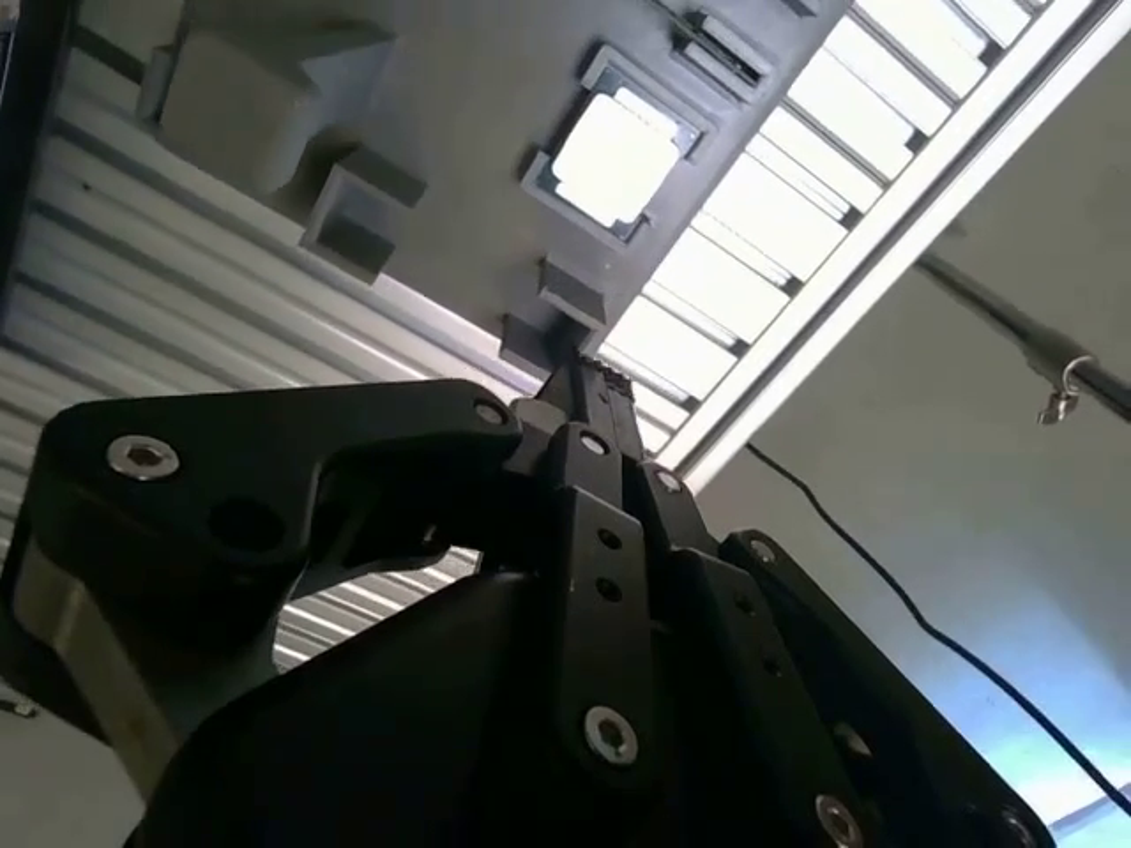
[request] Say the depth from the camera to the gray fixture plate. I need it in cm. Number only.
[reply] 28.6
